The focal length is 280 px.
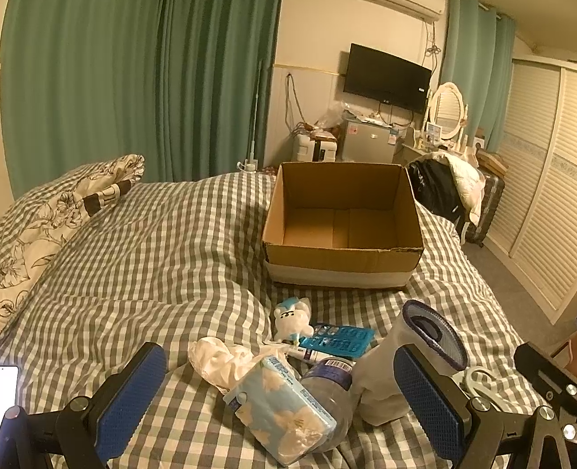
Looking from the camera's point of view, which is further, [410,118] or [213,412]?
[410,118]

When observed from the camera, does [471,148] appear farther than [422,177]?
Yes

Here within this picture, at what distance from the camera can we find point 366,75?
181.7 centimetres

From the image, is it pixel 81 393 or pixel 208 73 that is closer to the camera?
pixel 81 393

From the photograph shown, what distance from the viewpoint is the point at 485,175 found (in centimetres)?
181.4

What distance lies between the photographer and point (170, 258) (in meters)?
0.399

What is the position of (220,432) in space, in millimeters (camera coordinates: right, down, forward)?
(-48, 139, 155)

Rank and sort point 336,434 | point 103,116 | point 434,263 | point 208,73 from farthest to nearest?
point 208,73
point 103,116
point 434,263
point 336,434

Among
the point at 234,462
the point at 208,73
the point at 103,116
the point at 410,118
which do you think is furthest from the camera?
the point at 410,118

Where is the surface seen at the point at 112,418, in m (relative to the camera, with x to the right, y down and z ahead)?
(-0.051, 0.051, 0.054)

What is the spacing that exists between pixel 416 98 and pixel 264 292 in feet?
7.281

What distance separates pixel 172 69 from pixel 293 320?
220.2 cm

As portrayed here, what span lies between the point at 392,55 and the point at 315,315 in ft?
7.160

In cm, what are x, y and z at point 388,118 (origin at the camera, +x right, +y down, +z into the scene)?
(80.7, -95.7, 201.5)

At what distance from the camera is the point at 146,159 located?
183.7cm

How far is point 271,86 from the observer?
1908mm

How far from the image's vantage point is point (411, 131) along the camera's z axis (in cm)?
196.0

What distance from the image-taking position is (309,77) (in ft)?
6.149

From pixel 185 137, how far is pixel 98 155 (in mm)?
978

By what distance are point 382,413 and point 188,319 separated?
210 millimetres

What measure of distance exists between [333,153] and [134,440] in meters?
1.806

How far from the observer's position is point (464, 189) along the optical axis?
1.087 m

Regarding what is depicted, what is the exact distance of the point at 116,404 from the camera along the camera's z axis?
58mm
